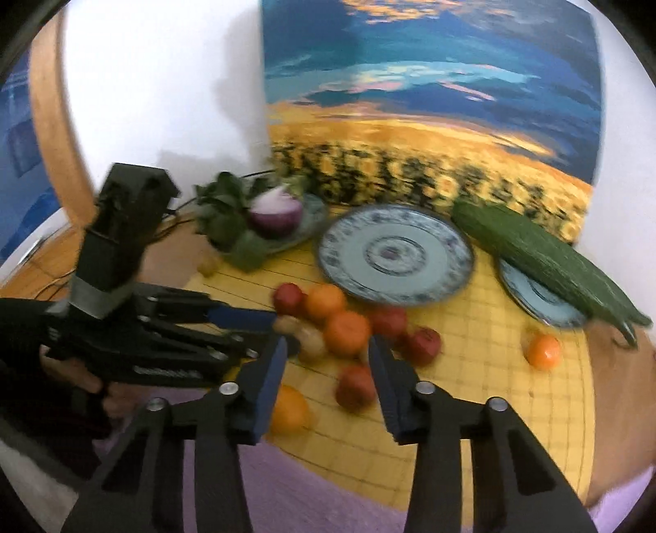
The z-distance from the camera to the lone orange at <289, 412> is 14.1 centimetres.
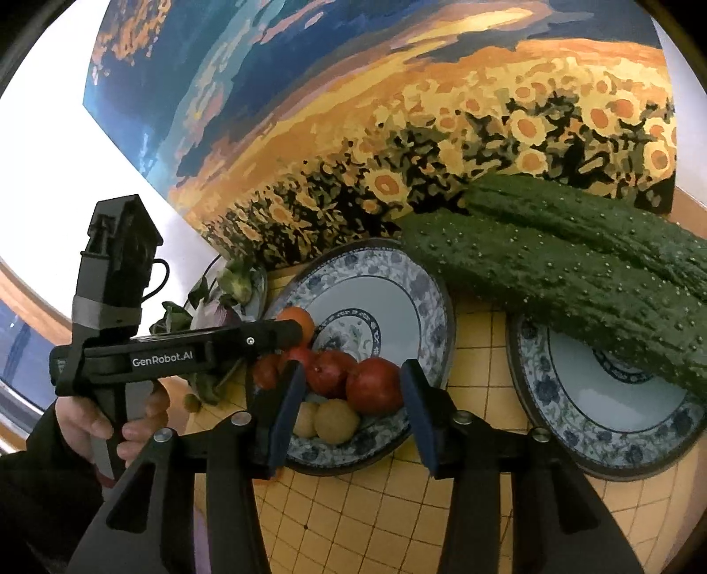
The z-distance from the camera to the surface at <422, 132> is 13.6 centimetres.
